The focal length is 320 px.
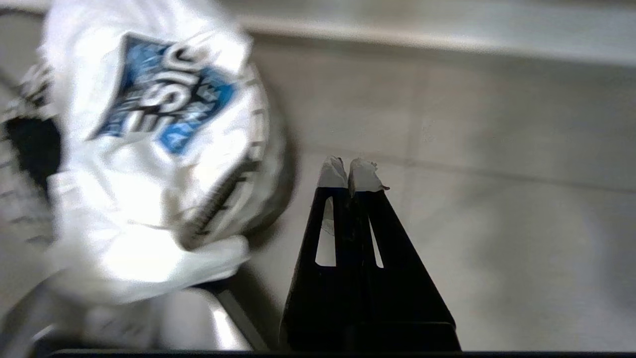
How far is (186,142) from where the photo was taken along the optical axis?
37.6 centimetres

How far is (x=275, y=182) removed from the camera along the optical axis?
466mm

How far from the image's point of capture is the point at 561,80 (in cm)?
69.9

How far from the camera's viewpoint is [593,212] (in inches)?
26.37

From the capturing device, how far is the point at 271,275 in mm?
707

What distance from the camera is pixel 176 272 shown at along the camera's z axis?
1.188 feet

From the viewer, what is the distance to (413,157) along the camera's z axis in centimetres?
72.3

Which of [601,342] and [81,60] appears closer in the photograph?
[81,60]

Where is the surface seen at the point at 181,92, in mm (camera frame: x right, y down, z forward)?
(-151, -95, 355)

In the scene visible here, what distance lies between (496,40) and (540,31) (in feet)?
0.239

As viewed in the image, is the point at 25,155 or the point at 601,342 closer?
the point at 25,155

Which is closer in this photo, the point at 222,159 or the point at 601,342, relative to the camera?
the point at 222,159

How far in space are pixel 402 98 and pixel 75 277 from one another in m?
0.676

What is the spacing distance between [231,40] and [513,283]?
70.6 centimetres

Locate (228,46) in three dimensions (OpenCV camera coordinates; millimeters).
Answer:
(-111, -162, 397)

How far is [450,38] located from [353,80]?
22.3cm

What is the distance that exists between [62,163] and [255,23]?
478mm

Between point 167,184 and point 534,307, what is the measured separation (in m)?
0.736

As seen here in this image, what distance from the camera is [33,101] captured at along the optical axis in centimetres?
47.3

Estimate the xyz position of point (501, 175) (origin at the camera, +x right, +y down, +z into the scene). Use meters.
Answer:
(0.398, -0.006, 0.696)

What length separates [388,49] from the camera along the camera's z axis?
0.759m
